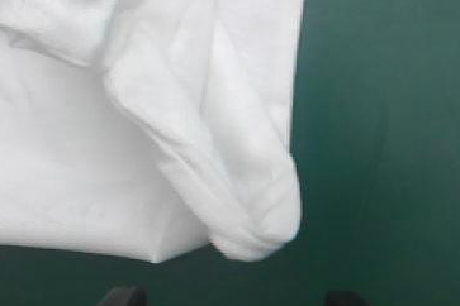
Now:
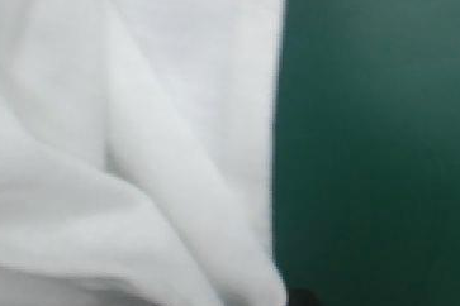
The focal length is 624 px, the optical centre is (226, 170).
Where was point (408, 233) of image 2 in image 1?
[371, 131]
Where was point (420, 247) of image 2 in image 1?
[377, 139]
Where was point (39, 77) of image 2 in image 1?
[200, 51]
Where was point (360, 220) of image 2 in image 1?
[347, 124]
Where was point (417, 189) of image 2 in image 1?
[373, 107]
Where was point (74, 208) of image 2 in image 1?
[209, 112]
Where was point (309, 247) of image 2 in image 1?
[322, 139]
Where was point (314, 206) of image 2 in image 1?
[324, 117]
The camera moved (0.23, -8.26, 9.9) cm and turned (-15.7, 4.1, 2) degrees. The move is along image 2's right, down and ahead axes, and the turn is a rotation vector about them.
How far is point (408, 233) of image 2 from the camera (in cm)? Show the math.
Same point in image 1: (371, 131)
Lens distortion: small
With the camera's turn undone = (371, 131) rotated by (15.7, -4.1, -2) degrees = (327, -51)
Shift in y = -51 - 233 = -284 px
Pixels from centre = -51 - 170 = -221 px
Depth = (focal length * move down - pixels from centre * move ahead) / shift = (624 * (-8.26) - (-221) * 9.9) / (-284) = (-5154.24 - (-2187.9)) / (-284) = -2966.34 / (-284) = 10.4 cm
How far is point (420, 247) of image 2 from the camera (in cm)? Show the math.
Same point in image 1: (377, 139)
Lens distortion: small
With the camera's turn undone = (377, 139) rotated by (15.7, -4.1, -2) degrees = (333, -42)
Shift in y = -42 - 247 = -289 px
Pixels from centre = -42 - 170 = -212 px
Depth = (focal length * move down - pixels from centre * move ahead) / shift = (624 * (-8.26) - (-212) * 9.9) / (-289) = (-5154.24 - (-2098.8)) / (-289) = -3055.44 / (-289) = 10.6 cm
